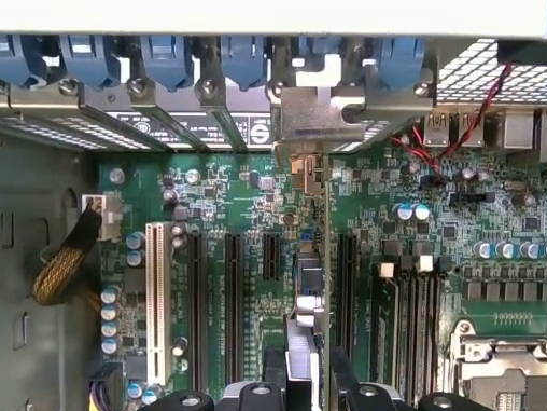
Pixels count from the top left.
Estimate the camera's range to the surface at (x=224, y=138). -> 18.8 cm, roughly.
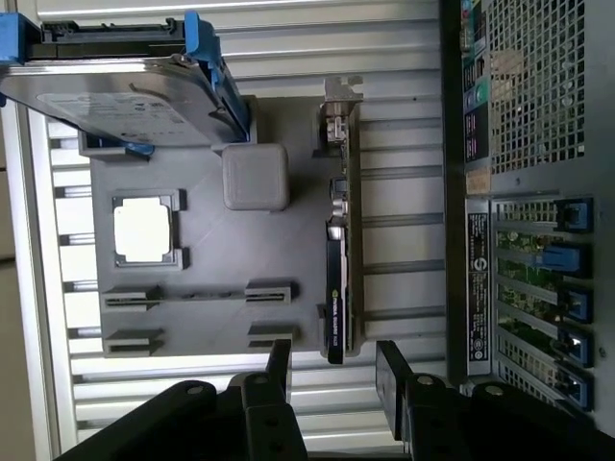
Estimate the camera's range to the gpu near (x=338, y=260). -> 23.6 cm, roughly.
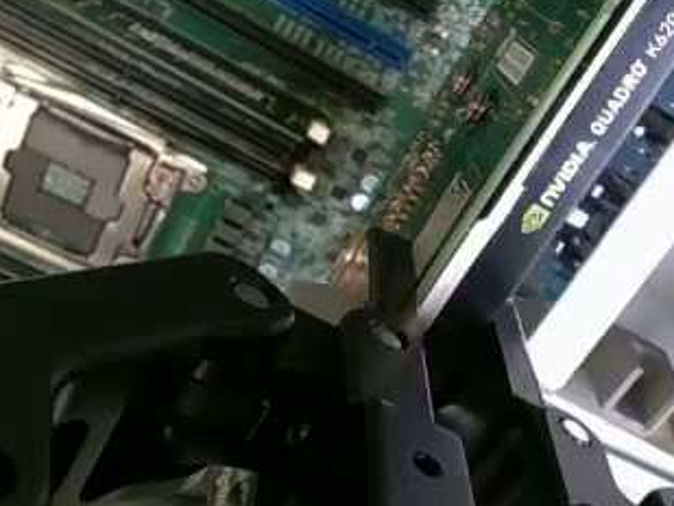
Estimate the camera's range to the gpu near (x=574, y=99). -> 12.3 cm, roughly.
